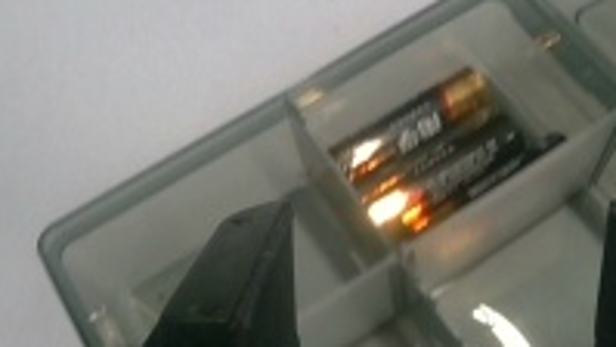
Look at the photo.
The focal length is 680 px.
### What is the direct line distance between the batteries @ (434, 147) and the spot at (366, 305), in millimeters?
54

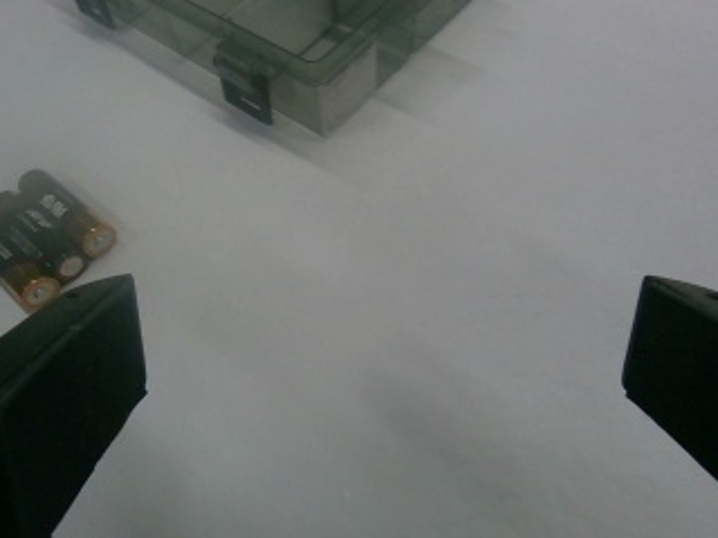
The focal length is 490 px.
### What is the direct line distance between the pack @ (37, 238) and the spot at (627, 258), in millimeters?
220

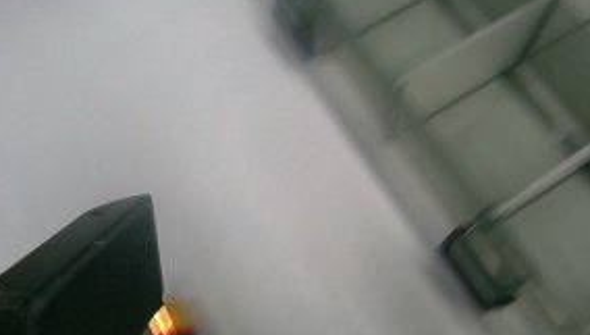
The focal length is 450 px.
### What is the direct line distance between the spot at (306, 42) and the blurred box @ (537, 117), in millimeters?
95

